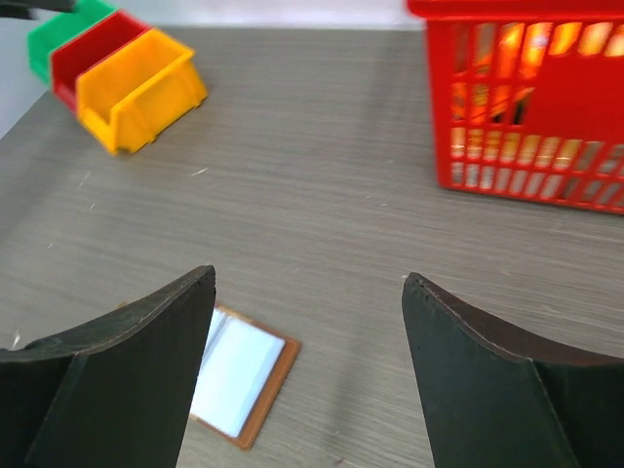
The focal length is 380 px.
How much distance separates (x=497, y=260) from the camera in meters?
0.37

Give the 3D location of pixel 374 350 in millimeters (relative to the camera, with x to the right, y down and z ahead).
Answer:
(56, 107, 350)

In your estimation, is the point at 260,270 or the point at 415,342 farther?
the point at 260,270

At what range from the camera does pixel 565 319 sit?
1.083 ft

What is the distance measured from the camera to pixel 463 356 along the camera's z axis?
0.09 metres

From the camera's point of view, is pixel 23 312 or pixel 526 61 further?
pixel 23 312

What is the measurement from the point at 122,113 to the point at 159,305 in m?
0.49

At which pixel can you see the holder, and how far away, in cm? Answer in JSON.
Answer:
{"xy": [259, 408], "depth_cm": 33.9}

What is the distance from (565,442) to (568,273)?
351 millimetres

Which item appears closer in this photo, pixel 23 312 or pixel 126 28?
pixel 23 312

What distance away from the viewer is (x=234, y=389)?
35.0 centimetres

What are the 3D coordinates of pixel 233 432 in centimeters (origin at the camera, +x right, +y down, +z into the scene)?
(-7.0, 17.5, 33.3)

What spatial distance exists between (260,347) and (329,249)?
0.12m

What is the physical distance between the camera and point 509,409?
69 mm

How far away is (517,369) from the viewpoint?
0.218 ft

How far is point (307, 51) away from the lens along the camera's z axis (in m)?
0.60

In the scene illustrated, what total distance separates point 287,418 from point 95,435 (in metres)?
0.29

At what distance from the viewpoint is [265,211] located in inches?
17.99
